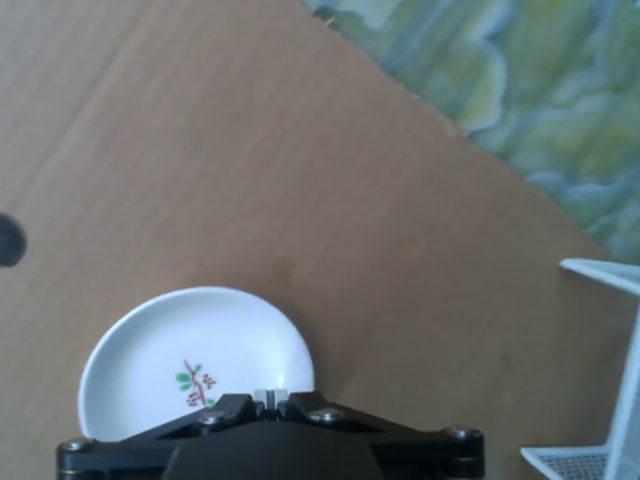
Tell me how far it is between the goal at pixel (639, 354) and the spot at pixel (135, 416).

22.2 cm

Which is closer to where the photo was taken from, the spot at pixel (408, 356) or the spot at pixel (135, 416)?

the spot at pixel (135, 416)

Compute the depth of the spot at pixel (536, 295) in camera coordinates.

32.6 cm

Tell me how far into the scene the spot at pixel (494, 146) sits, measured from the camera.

30.6 cm

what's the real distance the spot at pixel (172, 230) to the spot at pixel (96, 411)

8.0 cm

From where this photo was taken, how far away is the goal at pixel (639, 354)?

28.2 cm

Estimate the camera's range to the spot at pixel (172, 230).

26.0 cm

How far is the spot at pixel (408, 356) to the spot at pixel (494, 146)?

11.4 cm

